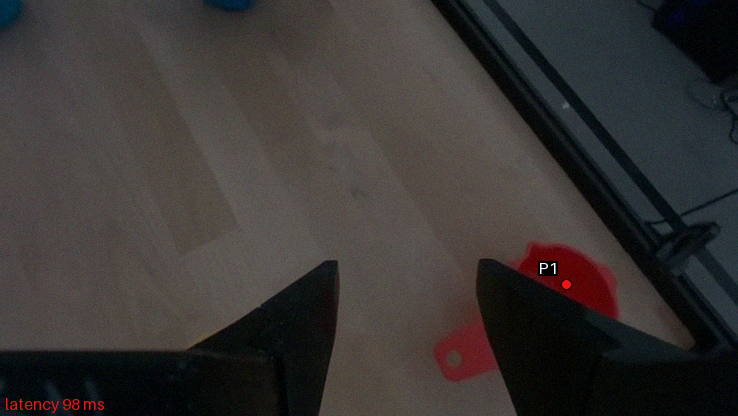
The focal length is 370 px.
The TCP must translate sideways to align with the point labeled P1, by 14.8 cm to the right.
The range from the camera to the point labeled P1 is 30.1 cm.
